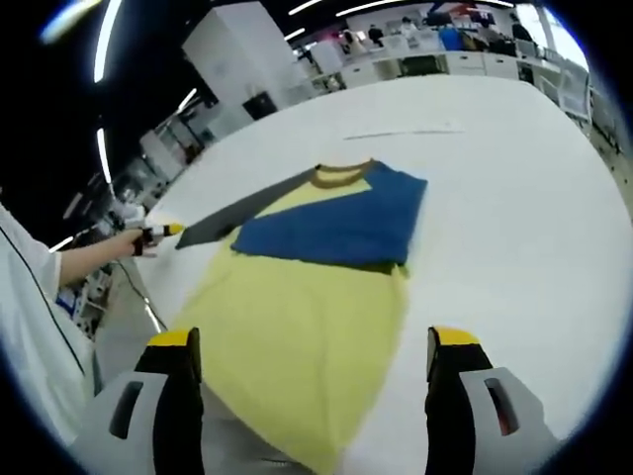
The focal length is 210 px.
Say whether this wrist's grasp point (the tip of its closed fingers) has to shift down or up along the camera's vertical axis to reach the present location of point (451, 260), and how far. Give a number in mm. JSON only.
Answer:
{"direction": "up", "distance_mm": 30}

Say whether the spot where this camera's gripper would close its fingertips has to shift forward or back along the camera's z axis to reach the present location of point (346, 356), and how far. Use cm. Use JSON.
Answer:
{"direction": "forward", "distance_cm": 5.5}

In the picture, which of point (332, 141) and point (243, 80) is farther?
point (243, 80)

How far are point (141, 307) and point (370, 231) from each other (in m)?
0.658

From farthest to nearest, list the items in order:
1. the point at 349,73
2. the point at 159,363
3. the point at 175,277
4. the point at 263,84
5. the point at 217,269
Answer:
the point at 263,84 → the point at 349,73 → the point at 175,277 → the point at 217,269 → the point at 159,363

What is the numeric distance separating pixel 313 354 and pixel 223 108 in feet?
12.377

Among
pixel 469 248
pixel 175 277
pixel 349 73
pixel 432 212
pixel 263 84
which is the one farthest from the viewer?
pixel 263 84

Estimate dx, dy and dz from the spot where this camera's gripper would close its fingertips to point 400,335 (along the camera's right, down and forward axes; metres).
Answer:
(0.072, 0.038, 0.044)

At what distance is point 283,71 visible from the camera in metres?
2.331

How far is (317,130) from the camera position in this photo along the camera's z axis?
0.602m

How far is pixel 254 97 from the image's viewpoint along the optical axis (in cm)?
221.9

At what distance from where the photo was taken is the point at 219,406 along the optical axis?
0.193 meters

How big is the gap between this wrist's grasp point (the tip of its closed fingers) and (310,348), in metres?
0.101

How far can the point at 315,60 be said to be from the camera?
1.827 m

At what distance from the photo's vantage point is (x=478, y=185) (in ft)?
0.741

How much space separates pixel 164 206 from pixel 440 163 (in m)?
1.415

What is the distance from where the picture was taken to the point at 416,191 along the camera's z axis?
0.267 meters

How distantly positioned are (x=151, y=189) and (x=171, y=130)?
177.7cm

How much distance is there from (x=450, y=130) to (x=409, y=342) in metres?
0.412

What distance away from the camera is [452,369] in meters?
0.060

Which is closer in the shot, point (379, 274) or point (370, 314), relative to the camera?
point (370, 314)

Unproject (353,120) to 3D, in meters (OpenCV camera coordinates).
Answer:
(0.120, -0.346, 0.541)

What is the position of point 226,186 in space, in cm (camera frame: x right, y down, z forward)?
(-29.3, -17.4, 65.4)

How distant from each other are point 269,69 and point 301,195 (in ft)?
9.578

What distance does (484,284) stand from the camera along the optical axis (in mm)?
157

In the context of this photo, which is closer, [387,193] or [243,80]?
[387,193]

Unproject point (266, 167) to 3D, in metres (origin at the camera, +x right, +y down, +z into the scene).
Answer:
(-0.135, -0.206, 0.582)
